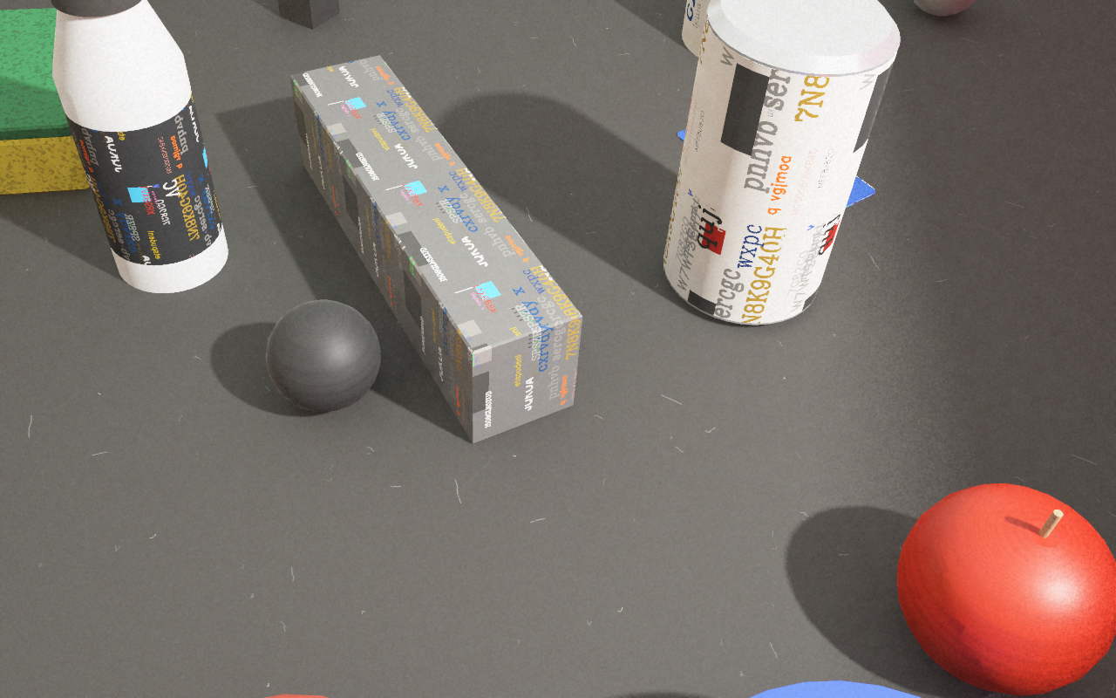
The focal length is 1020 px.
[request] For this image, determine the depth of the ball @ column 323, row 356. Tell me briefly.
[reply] Roughly 34.4 centimeters.
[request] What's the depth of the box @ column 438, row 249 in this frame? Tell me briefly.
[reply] Looks like 36.4 centimeters.
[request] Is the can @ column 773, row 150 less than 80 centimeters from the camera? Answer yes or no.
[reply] Yes
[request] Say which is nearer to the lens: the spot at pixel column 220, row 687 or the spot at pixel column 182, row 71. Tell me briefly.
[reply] The spot at pixel column 220, row 687, it seems.
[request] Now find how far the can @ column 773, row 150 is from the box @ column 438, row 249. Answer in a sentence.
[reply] It comes to 12.2 centimeters.
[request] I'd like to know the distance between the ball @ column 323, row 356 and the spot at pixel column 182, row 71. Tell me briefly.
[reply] Best guess: 11.5 centimeters.
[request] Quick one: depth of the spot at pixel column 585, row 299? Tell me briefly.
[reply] Approximately 42.1 centimeters.
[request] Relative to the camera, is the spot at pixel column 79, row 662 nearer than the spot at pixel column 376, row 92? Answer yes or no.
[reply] Yes
